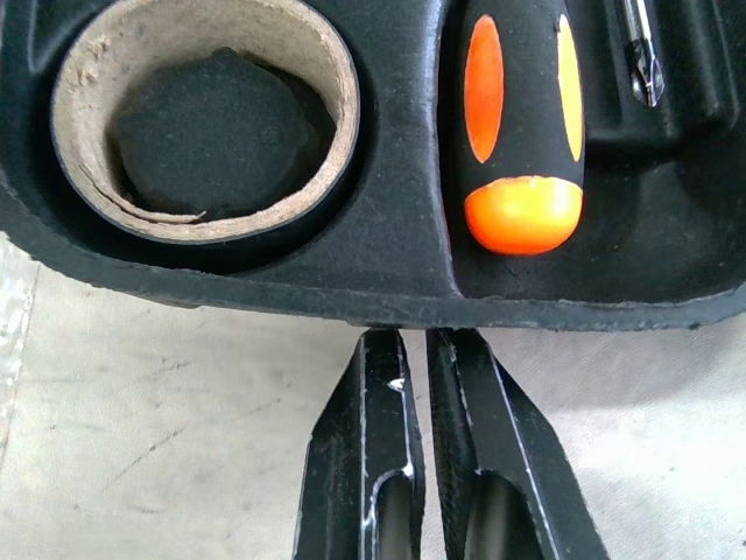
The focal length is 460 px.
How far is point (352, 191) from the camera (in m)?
0.095
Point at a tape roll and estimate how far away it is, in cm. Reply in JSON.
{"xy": [83, 175], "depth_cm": 9.1}
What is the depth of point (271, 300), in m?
0.078
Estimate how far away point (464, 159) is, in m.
0.099
